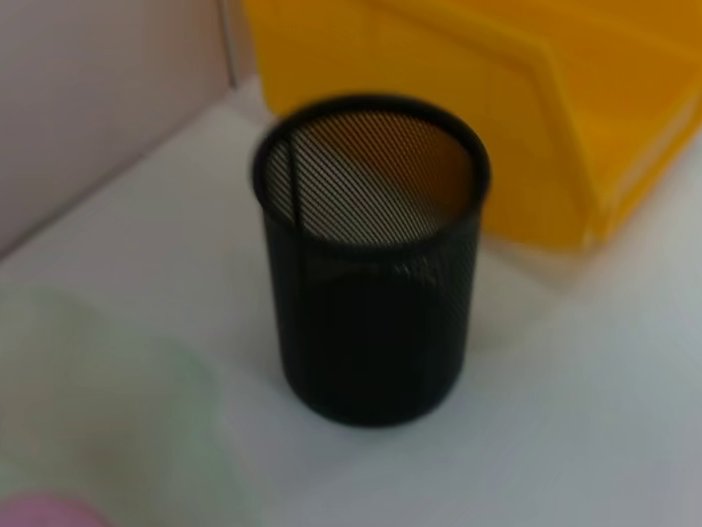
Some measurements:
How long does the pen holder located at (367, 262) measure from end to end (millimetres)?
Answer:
The overall length of the pen holder located at (367, 262) works out to 128 millimetres.
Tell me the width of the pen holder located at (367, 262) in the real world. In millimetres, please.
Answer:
The pen holder located at (367, 262) has a width of 72 millimetres.
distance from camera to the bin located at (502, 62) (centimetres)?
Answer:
The distance from the camera to the bin located at (502, 62) is 31.7 centimetres.
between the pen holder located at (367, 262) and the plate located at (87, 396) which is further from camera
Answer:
Comparing the pen holder located at (367, 262) with the plate located at (87, 396), the object at greater depth is the plate.
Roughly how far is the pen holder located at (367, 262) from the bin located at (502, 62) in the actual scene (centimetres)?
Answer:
The estimated distance from the bin located at (502, 62) to the pen holder located at (367, 262) is 11.1 centimetres.
